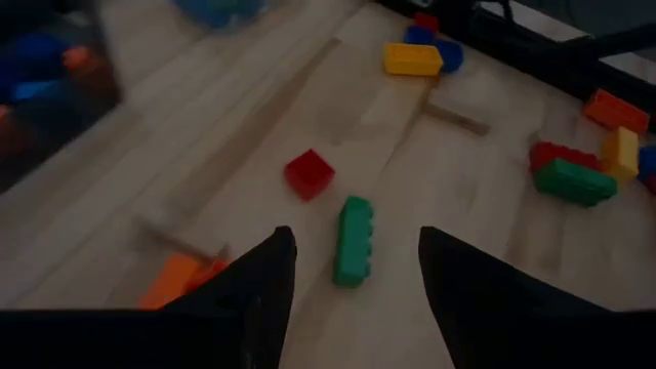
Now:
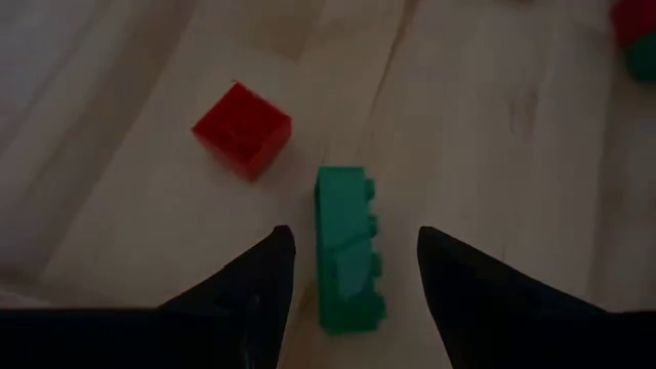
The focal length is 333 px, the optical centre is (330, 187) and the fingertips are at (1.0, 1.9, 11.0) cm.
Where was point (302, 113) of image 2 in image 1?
[340, 172]
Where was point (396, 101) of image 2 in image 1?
[393, 175]
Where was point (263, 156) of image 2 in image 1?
[318, 187]
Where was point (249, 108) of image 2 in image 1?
[316, 161]
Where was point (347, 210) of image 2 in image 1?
[359, 219]
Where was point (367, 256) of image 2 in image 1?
[365, 245]
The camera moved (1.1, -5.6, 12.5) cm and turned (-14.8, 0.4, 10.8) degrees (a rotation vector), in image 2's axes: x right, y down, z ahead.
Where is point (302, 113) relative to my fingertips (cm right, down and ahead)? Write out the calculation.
Match in image 1: (340, 172)
Lens distortion: small
With the camera's turn undone = (340, 172) rotated by (14.8, -0.4, -10.8) degrees = (327, 82)
Parallax in y = 82 − 113 = -31 px
Pixels from centre = 82 − 187 = -105 px
Depth = (focal length × move down − pixels from centre × move ahead) ÷ parallax = (333 × (-5.6) − (-105) × 12.5) ÷ (-31) = (-1864.8 − (-1312.5)) ÷ (-31) = -552.3 ÷ (-31) = 17.8 cm
Right of the camera = (x − centre x) × depth ÷ focal length = (302 − 330) × 17.8 ÷ 333 = -1.5 cm
Down from the camera = (y − centre y) × depth ÷ focal length = (113 − 187) × 17.8 ÷ 333 = -4.0 cm
From the fingertips = (right, down, depth) − fingertips = (-1.5, -4.0, 17.8) − (1.0, 1.9, 11.0) = (-2.5, -5.9, 6.8) cm
If I closed now, would that point be between the fingertips? no
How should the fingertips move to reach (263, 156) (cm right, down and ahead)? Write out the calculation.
Match in image 1: (318, 187)
Lens distortion: small
With the camera's turn undone = (318, 187) rotated by (14.8, -0.4, -10.8) degrees = (307, 102)
Parallax in y = 102 − 156 = -54 px
Pixels from centre = 102 − 187 = -85 px
Depth = (focal length × move down − pixels from centre × move ahead) ÷ parallax = (333 × (-5.6) − (-85) × 12.5) ÷ (-54) = (-1864.8 − (-1062.5)) ÷ (-54) = -802.3 ÷ (-54) = 14.9 cm
Right of the camera = (x − centre x) × depth ÷ focal length = (263 − 330) × 14.9 ÷ 333 = -3.0 cm
Down from the camera = (y − centre y) × depth ÷ focal length = (156 − 187) × 14.9 ÷ 333 = -1.4 cm
From the fingertips = (right, down, depth) − fingertips = (-3.0, -1.4, 14.9) − (1.0, 1.9, 11.0) = (-4.0, -3.3, 3.9) cm
If I closed now, would that point be between the fingertips? no
